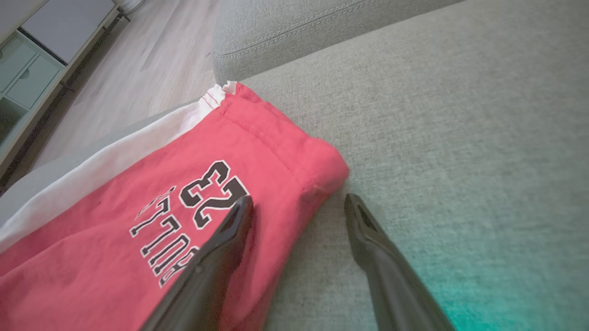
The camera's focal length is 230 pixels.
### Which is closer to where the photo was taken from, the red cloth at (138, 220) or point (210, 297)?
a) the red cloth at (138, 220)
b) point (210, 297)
b) point (210, 297)

